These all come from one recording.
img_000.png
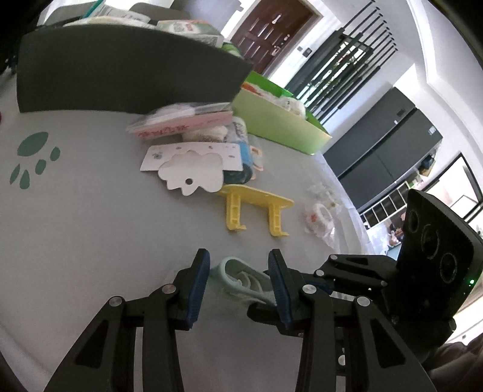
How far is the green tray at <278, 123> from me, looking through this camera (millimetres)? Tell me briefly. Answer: The depth is 306 mm.
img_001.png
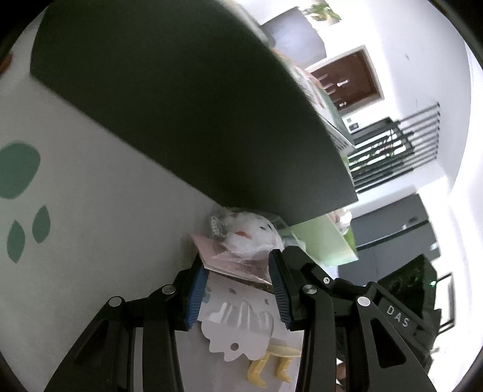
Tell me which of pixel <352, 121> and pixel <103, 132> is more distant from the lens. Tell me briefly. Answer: I think pixel <352, 121>.
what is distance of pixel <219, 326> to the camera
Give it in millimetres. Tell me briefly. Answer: 129 mm from the camera.
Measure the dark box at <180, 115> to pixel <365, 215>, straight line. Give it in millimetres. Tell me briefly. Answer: Close to 2563 mm.
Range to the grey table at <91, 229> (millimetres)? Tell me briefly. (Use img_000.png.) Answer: The grey table at <91, 229> sits about 107 mm away.
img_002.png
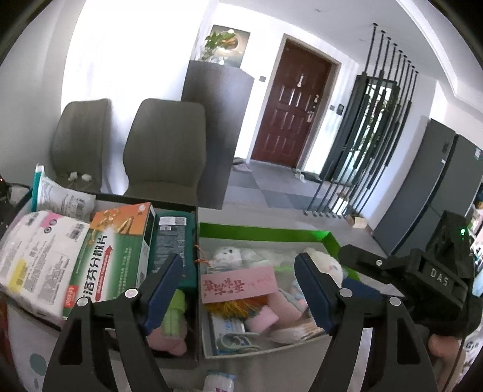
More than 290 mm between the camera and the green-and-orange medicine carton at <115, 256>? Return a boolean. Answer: False
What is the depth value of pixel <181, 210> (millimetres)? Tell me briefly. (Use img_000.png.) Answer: Depth: 162 mm.
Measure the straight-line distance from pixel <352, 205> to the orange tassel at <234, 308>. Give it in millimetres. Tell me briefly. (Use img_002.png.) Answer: They're about 2492 mm apart.
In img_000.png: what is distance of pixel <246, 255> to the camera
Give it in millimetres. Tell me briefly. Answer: 174 mm, roughly.
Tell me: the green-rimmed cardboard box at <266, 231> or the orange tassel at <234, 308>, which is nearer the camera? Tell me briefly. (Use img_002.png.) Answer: The orange tassel, it seems.
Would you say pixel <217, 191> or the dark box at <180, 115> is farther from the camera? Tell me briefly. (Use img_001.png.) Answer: I think pixel <217, 191>.
